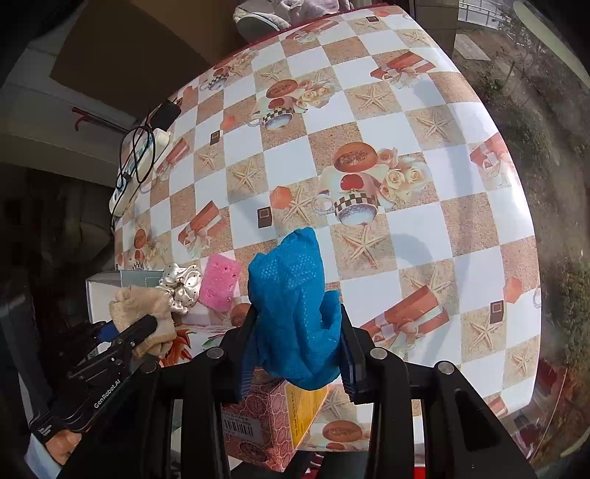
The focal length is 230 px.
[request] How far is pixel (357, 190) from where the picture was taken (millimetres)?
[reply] approximately 246 mm
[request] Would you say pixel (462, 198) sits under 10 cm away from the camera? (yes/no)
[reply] no
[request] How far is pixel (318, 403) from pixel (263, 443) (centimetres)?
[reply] approximately 9.4 cm
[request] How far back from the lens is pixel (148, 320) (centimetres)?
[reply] approximately 17.5 cm
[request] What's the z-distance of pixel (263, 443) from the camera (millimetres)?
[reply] approximately 107 mm
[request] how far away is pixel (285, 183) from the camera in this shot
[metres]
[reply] approximately 0.278 m
